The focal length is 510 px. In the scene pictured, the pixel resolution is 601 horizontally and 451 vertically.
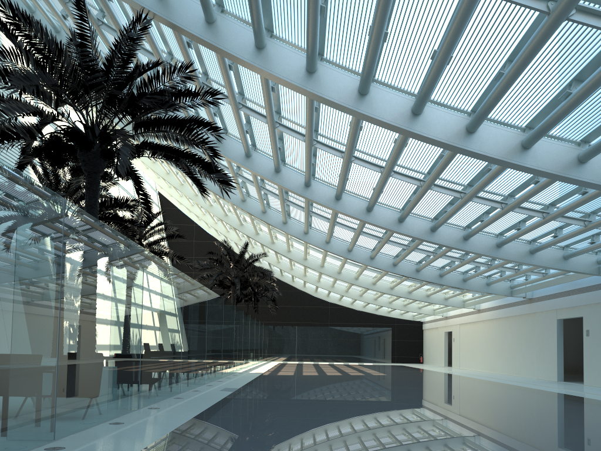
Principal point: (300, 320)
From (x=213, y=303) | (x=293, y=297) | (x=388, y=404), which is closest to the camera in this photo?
(x=388, y=404)

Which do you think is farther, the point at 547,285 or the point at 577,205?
the point at 547,285

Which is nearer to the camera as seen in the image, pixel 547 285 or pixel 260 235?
pixel 547 285

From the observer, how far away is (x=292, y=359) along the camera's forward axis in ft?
124

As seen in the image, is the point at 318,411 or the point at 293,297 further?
the point at 293,297

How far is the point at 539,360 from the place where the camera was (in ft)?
65.2

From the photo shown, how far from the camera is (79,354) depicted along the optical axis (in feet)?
20.0

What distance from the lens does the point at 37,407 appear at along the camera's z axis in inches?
202

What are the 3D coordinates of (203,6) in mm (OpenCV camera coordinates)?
(-1557, -5061, 8252)

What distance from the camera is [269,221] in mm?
20792

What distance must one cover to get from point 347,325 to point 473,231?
1014 inches

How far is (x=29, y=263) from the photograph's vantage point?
493 centimetres

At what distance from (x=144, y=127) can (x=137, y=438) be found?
228 inches

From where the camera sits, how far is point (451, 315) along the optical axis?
31806mm

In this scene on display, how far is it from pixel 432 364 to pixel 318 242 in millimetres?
19041

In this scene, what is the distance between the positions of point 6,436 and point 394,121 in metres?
7.26

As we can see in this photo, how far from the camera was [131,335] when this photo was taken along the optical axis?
7.93 meters

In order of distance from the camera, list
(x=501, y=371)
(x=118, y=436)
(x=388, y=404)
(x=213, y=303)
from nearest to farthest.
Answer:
(x=118, y=436) → (x=388, y=404) → (x=213, y=303) → (x=501, y=371)

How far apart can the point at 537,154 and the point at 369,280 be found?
18240 millimetres

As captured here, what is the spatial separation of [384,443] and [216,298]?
10.4 metres

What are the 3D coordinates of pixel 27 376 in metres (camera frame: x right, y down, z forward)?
(-2.64, 0.54, 4.94)

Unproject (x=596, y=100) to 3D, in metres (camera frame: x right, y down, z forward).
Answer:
(4.27, -3.18, 7.39)

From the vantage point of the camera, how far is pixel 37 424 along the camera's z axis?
5142 millimetres
